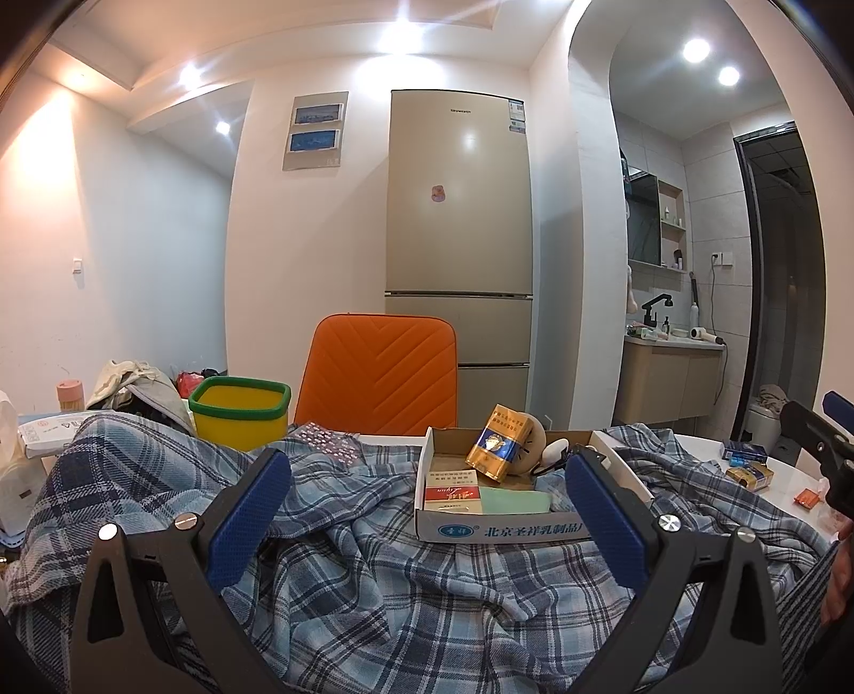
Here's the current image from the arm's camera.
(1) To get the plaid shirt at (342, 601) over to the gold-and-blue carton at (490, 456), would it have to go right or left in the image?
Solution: right
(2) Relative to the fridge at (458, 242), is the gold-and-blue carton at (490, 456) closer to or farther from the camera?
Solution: closer
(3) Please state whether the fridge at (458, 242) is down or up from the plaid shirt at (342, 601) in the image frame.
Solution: up
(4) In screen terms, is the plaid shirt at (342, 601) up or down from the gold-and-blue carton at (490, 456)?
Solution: down
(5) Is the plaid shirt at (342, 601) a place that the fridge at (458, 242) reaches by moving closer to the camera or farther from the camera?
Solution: closer
